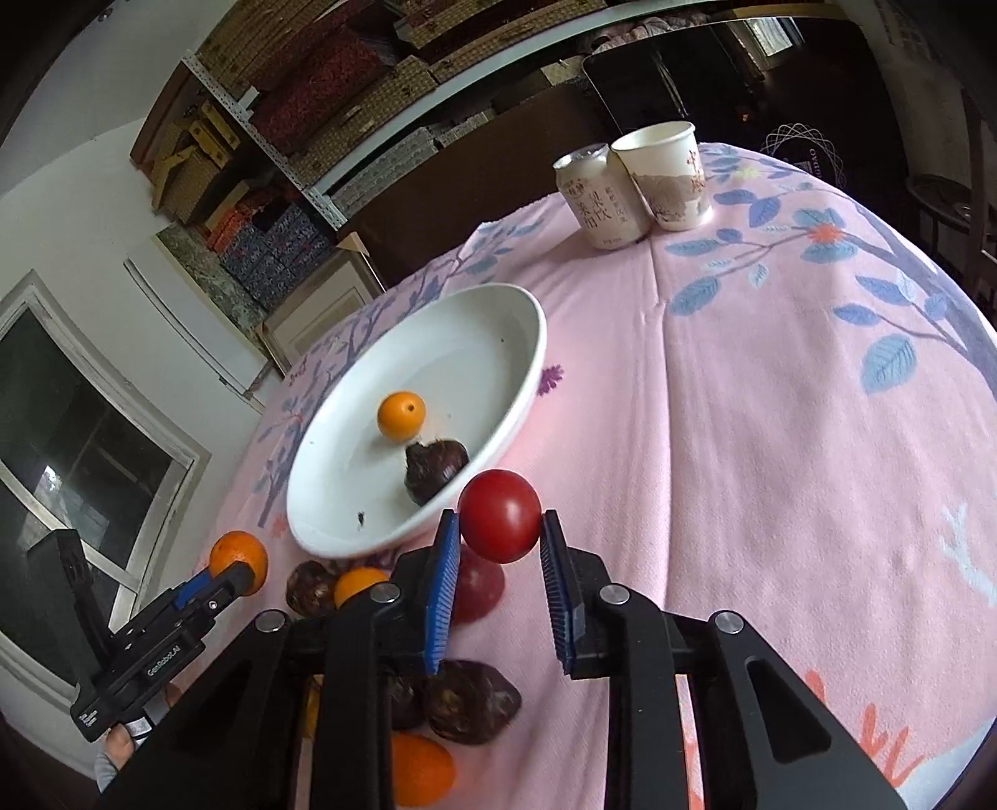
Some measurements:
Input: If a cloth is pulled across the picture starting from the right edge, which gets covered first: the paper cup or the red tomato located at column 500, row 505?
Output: The paper cup.
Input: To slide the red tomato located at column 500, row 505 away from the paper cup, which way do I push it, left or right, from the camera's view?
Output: Left.
